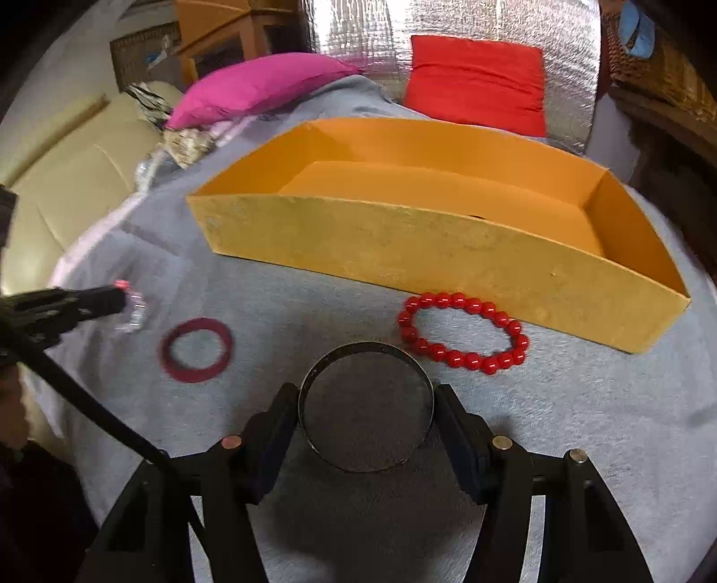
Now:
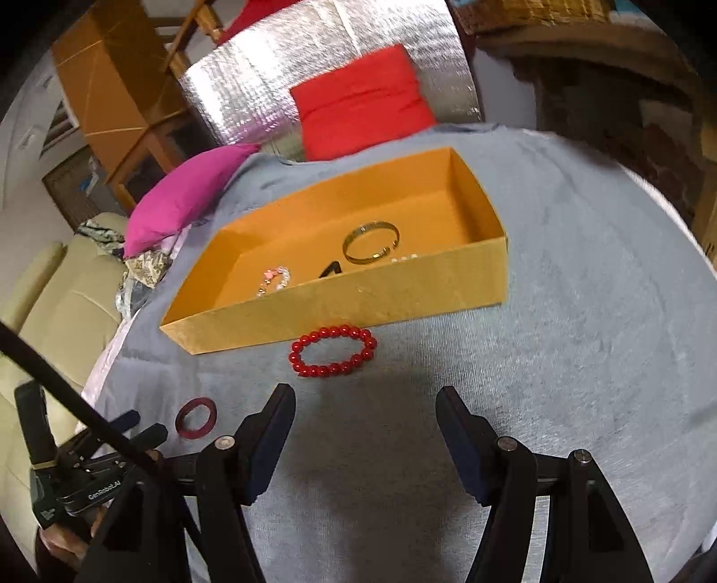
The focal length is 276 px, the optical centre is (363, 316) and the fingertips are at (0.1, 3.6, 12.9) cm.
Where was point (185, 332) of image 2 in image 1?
[224, 218]
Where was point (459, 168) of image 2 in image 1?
[608, 193]
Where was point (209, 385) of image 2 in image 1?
[229, 305]
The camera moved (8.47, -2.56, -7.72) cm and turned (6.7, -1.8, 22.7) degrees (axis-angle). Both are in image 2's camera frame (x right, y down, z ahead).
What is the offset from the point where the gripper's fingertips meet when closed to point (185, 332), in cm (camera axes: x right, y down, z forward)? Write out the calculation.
In image 1: (224, 218)
Lens distortion: too large to triangulate
Estimated depth: about 26.3 cm
Right of the camera: about -19.9 cm
Down from the camera: about 1.8 cm
From the fingertips = (right, down, depth) - fingertips = (-19.9, 1.8, 26.3) - (0.1, 3.6, 12.9) = (-20.0, -1.8, 13.4) cm
Is that point where the fingertips would close? no
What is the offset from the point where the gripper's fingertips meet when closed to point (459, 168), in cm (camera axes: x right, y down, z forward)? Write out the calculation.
In image 1: (608, 193)
Lens distortion: too large to triangulate
Estimated depth: about 25.9 cm
Right of the camera: about 10.6 cm
Down from the camera: about -16.3 cm
From the fingertips = (right, down, depth) - fingertips = (10.6, -16.3, 25.9) - (0.1, 3.6, 12.9) = (10.5, -19.9, 13.0) cm
Is that point where the fingertips would close? no
